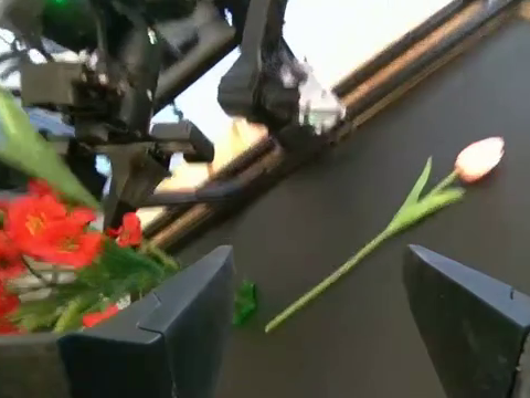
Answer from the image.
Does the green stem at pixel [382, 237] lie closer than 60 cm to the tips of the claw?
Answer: yes
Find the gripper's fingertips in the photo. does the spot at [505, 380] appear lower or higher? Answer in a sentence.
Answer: In the photo, the spot at [505, 380] appears lower than the gripper's fingertips.
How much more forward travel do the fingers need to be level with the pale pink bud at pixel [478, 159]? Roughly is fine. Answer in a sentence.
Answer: Counting only the direction the gripper points, the pale pink bud at pixel [478, 159] is ahead of the jaw tips by 28 cm.
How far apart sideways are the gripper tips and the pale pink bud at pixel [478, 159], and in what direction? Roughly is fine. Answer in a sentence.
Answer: Lining my fingers up with the pale pink bud at pixel [478, 159] takes a sideways move of 19 cm to the right.
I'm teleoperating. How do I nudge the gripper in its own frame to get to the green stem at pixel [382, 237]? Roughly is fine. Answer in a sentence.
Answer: Move the gripper 10 cm to the right, 14 cm down and 29 cm forward.
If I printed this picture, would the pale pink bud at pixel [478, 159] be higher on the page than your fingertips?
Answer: Yes.
